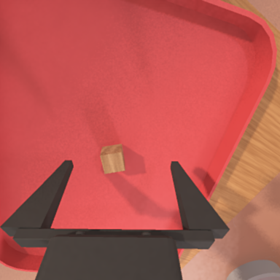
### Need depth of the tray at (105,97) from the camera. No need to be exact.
14 centimeters

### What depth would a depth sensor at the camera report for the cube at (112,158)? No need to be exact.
14 centimeters

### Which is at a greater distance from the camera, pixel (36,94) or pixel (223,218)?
pixel (223,218)

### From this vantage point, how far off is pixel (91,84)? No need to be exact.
14 centimeters

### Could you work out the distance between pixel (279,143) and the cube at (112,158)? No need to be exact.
18 centimeters

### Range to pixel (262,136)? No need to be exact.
18 centimeters

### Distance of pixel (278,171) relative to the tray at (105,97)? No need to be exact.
21 centimeters

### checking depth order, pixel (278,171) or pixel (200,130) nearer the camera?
pixel (200,130)

